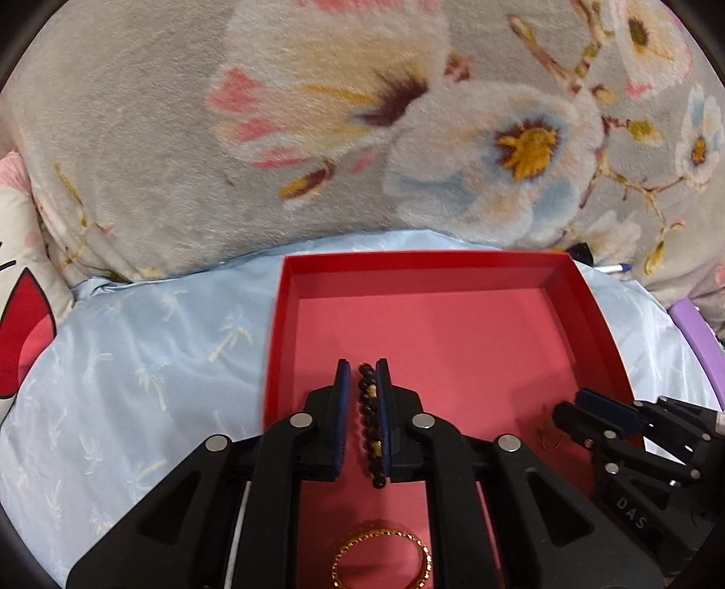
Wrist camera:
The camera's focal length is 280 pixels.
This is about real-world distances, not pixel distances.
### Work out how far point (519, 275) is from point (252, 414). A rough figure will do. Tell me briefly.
~10 inches

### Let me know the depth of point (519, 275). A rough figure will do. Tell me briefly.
9 inches.

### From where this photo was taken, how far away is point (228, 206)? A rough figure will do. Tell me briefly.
That's 9 inches.

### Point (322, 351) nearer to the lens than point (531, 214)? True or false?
True.

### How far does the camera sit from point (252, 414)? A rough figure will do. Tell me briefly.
Maybe 7 inches.

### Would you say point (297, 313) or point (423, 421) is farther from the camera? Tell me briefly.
My answer is point (297, 313).

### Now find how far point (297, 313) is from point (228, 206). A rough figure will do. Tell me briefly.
I'd say 5 inches.

